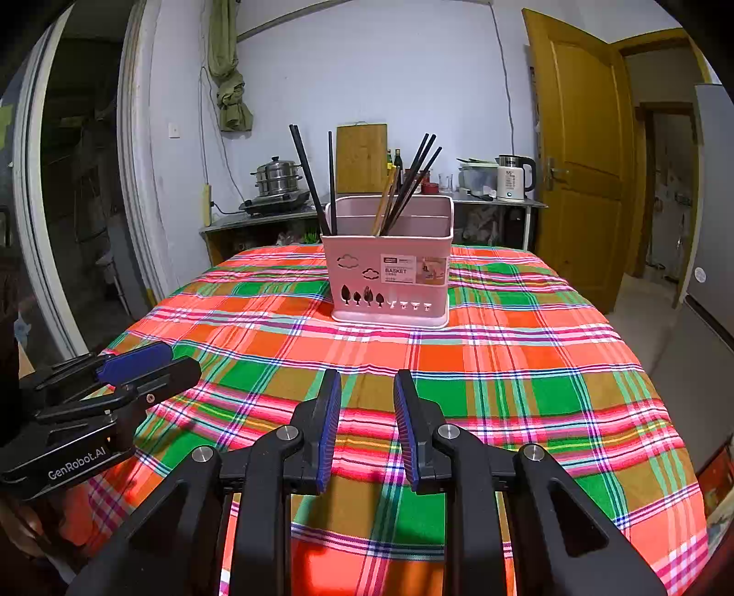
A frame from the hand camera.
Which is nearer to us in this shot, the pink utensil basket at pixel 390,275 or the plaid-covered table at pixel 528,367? Of the pink utensil basket at pixel 390,275 and the plaid-covered table at pixel 528,367, the shallower in depth is the plaid-covered table.
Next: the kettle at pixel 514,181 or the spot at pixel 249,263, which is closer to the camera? Looking at the kettle at pixel 514,181 and the spot at pixel 249,263, the camera sits closer to the spot at pixel 249,263.
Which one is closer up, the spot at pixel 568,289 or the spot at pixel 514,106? Of the two, the spot at pixel 568,289 and the spot at pixel 514,106, the one nearest the camera is the spot at pixel 568,289.
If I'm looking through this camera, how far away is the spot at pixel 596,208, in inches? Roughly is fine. The depth of the spot at pixel 596,208 is 46 inches.
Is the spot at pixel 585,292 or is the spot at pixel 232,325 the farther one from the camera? Of the spot at pixel 585,292 and the spot at pixel 232,325, the one sitting further away is the spot at pixel 585,292.
